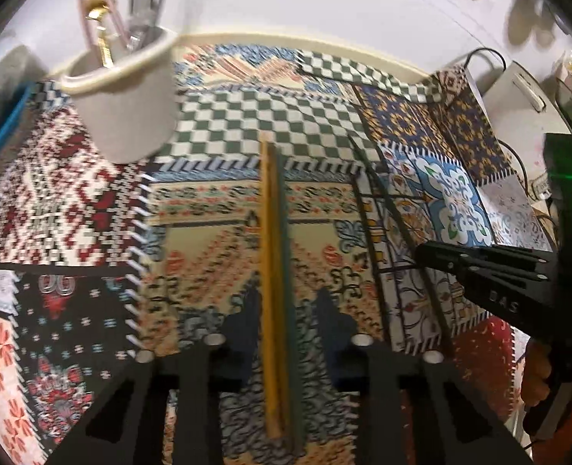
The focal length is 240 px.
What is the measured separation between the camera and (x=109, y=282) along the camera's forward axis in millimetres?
125

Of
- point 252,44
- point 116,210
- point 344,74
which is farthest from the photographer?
point 344,74

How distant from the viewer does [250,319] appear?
9.1 cm

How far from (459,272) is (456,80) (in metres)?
0.294

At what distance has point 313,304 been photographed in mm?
150

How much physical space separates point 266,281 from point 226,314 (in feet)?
0.108

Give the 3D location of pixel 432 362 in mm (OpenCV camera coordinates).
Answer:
(50, 44, 60)

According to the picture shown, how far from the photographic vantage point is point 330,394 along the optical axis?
0.127 m

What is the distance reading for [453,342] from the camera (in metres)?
0.158

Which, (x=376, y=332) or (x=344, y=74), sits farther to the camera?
(x=344, y=74)

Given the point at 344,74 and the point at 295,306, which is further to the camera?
the point at 344,74

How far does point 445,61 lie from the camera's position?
265 mm

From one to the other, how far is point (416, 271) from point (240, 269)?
0.470 feet

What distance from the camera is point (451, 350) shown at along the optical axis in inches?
6.07

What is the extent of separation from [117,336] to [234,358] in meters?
0.104

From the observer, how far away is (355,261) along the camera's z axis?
0.554 ft

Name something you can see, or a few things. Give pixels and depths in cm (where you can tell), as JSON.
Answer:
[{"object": "patterned mat", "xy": [197, 238], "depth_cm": 15.1}, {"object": "cable", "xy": [525, 175]}, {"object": "green chopstick", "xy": [289, 296], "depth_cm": 14.7}, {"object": "white cup", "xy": [127, 104], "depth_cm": 11.1}, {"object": "yellow chopstick", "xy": [268, 280], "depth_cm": 14.9}]

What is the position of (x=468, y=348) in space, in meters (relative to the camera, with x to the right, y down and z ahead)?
(0.177, 0.112, 0.157)
